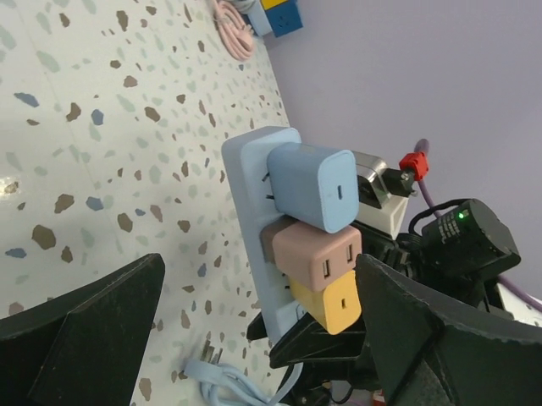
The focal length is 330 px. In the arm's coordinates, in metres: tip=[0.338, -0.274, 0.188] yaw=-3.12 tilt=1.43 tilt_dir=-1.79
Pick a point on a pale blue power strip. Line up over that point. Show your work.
Pale blue power strip: pixel (251, 252)
Spot straight below the gripper: (43, 297)
Offset right in the picture: about 0.049 m
Offset up in the picture: about 0.023 m
Picture right, in the arm's axes = (cos(yaw), sin(yaw)) = (cos(-3.12), sin(-3.12)) = (-1.000, -0.022)
Picture up, in the arm's axes = (-sin(yaw), cos(yaw)) = (0.022, -1.000)
Move = offset right * picture right + offset up * picture up = 0.049 * (-1.000, -0.022) + 0.023 * (0.022, -1.000) = (-0.048, -0.024) m
Target = tip + move = (0.338, -0.274) + (-0.048, -0.024) = (0.290, -0.298) m
Length of the move = sqrt((-0.048)^2 + (-0.024)^2) = 0.054 m
Lined up before moving (within 0.02 m)? 0.054 >= 0.02, so no
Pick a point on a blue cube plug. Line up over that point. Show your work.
Blue cube plug: pixel (313, 187)
Spot straight below the gripper: (43, 297)
Offset right in the picture: about 0.012 m
Offset up in the picture: about 0.037 m
Picture right, in the arm's axes = (cos(yaw), sin(yaw)) = (cos(-3.12), sin(-3.12)) = (-1.000, -0.022)
Picture up, in the arm's axes = (-sin(yaw), cos(yaw)) = (0.022, -1.000)
Move = offset right * picture right + offset up * picture up = 0.012 * (-1.000, -0.022) + 0.037 * (0.022, -1.000) = (-0.011, -0.037) m
Target = tip + move = (0.338, -0.274) + (-0.011, -0.037) = (0.327, -0.311) m
Length of the move = sqrt((-0.011)^2 + (-0.037)^2) = 0.039 m
Lined up before moving (within 0.02 m)? 0.039 >= 0.02, so no
